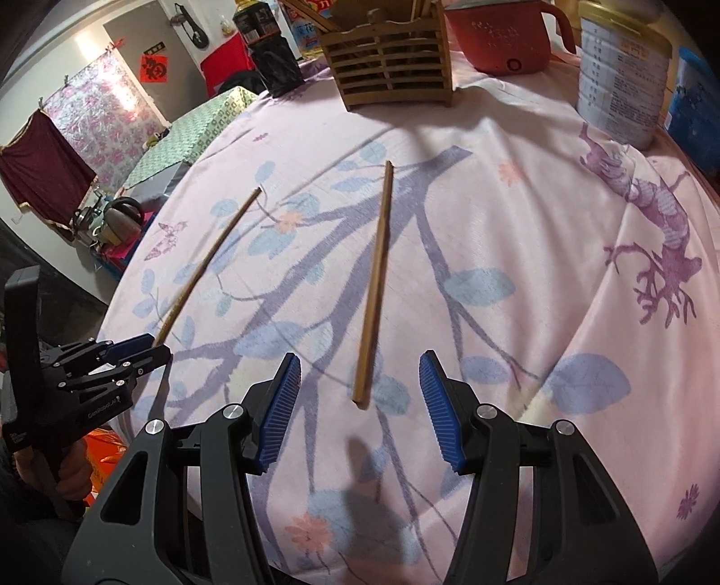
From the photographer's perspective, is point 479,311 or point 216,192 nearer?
point 479,311

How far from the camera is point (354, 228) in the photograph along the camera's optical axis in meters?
0.210

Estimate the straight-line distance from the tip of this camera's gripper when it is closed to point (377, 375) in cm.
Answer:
2.7

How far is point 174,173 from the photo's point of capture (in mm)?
1162

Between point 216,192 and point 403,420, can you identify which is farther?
point 216,192

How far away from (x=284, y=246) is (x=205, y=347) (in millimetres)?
105

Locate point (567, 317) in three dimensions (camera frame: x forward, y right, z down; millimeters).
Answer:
(134, 125, 18)

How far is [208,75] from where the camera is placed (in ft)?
6.090

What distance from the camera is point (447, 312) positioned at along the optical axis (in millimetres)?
158

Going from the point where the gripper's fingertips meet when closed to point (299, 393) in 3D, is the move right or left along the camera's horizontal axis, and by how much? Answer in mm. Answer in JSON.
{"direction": "left", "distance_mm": 38}

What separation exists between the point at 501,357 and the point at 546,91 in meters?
0.386

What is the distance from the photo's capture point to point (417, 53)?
22.0cm

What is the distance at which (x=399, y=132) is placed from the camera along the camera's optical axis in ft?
0.865

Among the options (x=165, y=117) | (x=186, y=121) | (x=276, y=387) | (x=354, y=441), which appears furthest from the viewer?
(x=165, y=117)

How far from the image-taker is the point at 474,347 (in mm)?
144

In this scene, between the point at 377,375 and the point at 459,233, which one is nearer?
the point at 377,375

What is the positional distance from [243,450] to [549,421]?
14.4 cm

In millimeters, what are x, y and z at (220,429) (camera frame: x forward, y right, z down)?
(67, -42, 42)

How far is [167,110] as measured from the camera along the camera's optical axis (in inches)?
69.39

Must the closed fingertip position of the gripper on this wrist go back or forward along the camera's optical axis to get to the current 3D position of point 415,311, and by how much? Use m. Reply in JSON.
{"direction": "forward", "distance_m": 0.035}

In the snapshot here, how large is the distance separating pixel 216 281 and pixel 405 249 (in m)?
0.166

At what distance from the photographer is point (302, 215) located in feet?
0.764

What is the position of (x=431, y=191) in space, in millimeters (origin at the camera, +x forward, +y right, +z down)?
(209, 57, -78)

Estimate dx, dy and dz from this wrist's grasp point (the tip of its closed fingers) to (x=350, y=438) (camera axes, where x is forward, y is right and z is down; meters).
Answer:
(0.007, -0.007, 0.046)

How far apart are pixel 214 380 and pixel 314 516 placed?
0.118 metres

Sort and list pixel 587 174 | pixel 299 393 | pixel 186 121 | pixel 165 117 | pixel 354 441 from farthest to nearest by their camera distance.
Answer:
pixel 165 117 > pixel 186 121 > pixel 587 174 > pixel 299 393 > pixel 354 441

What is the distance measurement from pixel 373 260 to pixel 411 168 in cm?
10.1
